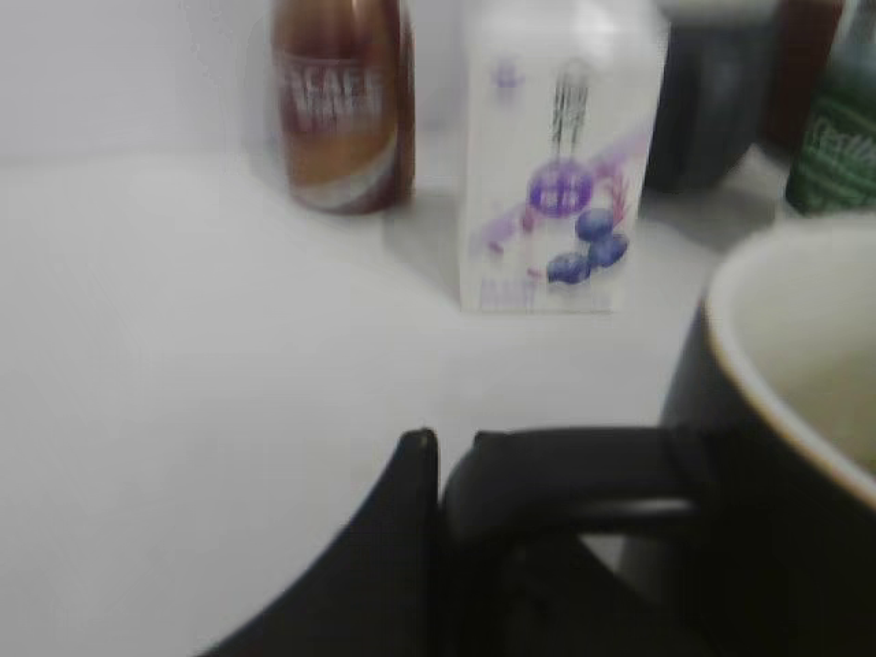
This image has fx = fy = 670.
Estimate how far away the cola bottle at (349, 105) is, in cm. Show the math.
Physical span ≈ 5.2 cm
Opposite edges: (281, 107), (412, 104)
Apparent span = √((412 - 281)² + (107 - 104)²) = 131 px
Distance = focal length · physical span / apparent span = 670 · 5.2 / 131 = 26.6 cm
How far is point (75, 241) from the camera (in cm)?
26.2
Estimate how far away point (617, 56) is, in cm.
18.1
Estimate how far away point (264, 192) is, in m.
0.303
